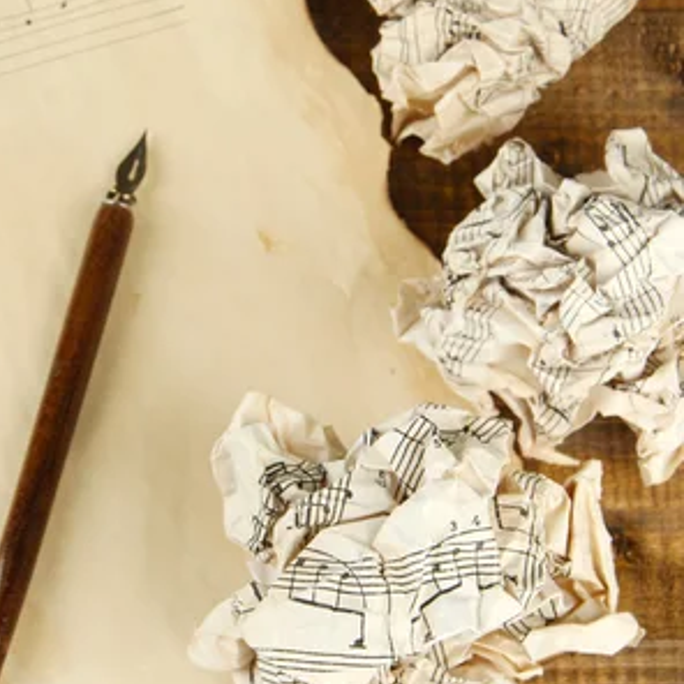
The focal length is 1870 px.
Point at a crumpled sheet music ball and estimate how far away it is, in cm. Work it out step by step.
Position in the image: (403, 588)
Edge pixels: (218, 606), (615, 592)
Span in the image = √((615 - 218)² + (606 - 592)²) = 397 px
True span ≈ 8.1 cm
Distance from the camera = focal length × true span / span in the image = 1870 × 8.1 / 397 = 38.2 cm
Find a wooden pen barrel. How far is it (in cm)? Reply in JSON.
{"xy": [26, 521], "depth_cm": 40.9}
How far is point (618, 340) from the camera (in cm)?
39.1
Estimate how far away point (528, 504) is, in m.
0.389
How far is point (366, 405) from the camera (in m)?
0.429
